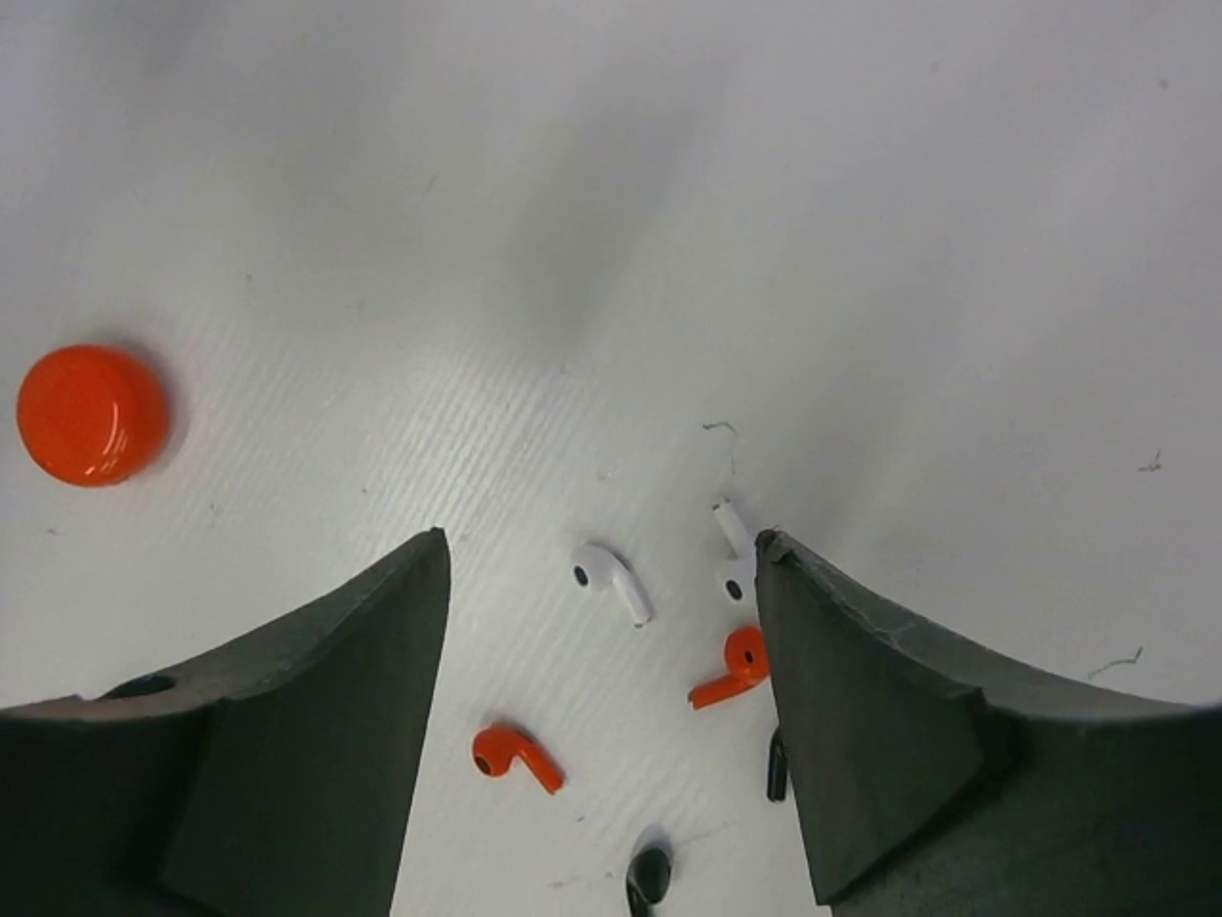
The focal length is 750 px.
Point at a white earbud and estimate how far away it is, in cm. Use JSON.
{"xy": [596, 568], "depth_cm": 23.2}
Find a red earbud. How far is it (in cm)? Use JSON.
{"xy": [493, 749], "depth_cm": 23.8}
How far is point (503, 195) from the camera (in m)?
0.238
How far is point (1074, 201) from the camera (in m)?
0.212
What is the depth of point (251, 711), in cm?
6.7
